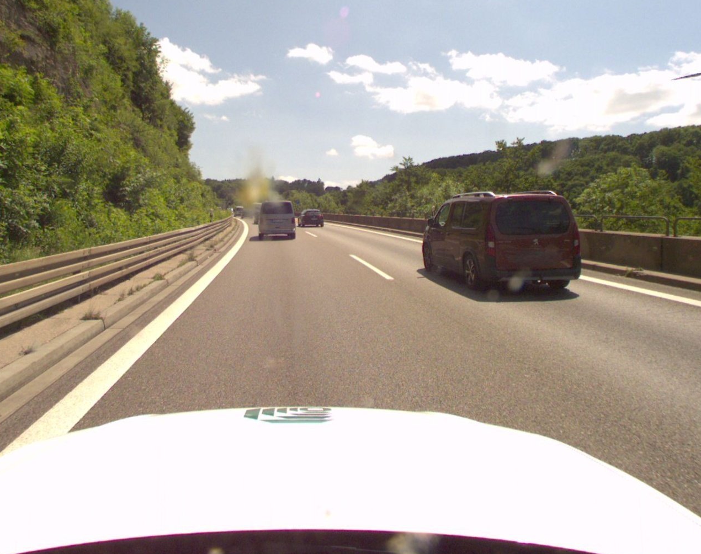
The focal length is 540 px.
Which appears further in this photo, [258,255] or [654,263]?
[258,255]

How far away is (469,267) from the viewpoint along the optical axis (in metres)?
10.3

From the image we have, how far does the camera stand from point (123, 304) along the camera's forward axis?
7.81 meters

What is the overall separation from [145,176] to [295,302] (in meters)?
11.6

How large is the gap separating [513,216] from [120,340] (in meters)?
6.37

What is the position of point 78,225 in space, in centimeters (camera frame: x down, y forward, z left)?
(-113, 1152, 629)

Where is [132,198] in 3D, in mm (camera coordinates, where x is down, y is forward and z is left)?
(-2489, 16455, 7137)

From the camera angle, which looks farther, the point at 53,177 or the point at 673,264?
the point at 673,264

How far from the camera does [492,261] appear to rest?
9.45 m

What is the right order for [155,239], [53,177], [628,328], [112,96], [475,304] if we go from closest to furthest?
[628,328] → [475,304] → [53,177] → [155,239] → [112,96]

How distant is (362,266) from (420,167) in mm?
48295

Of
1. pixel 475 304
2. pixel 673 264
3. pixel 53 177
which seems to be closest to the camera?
pixel 475 304

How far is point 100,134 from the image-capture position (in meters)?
16.2

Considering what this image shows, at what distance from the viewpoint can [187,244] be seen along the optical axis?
682 inches

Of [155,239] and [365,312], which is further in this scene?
[155,239]

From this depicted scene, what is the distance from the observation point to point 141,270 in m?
11.6

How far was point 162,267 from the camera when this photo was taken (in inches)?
485

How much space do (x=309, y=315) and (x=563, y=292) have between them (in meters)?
4.84

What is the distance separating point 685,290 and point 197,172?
176 ft

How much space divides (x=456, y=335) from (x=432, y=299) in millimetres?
2433

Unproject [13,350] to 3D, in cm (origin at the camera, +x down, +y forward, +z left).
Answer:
(74, 517, 344)

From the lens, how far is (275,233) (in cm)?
2555

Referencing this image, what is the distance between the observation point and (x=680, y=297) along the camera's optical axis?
9.50m
